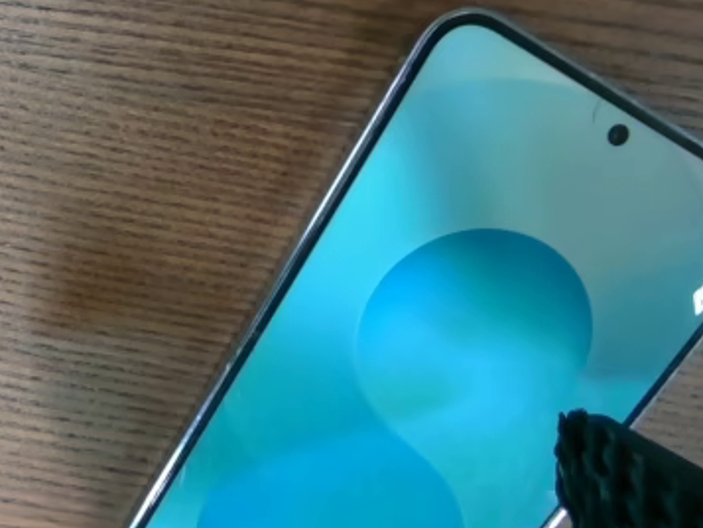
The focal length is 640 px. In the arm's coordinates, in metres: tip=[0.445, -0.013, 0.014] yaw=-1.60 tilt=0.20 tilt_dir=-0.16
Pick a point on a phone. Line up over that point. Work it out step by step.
Phone: pixel (540, 237)
Spot straight below the gripper: (265, 363)
Error right in the image ≈ 0.048 m
Error up in the image ≈ 0.024 m
Image right, in the arm's axes = (cos(yaw), sin(yaw)) = (cos(-1.60), sin(-1.60)) = (-0.029, -1.000)
Image up, in the arm's axes = (-sin(yaw), cos(yaw)) = (1.000, -0.029)
Move = error right × image right + error up × image up = 0.048 × (-0.029, -1.000) + 0.024 × (1.000, -0.029) = (0.023, -0.049) m
Goal = tip + move = (0.445, -0.013) + (0.023, -0.049) = (0.468, -0.062) m
Distance to move = √(0.023² + (-0.049)²) = 0.054 m
Lined up before moving (within 0.02 m)? 0.054 ≥ 0.02, so no
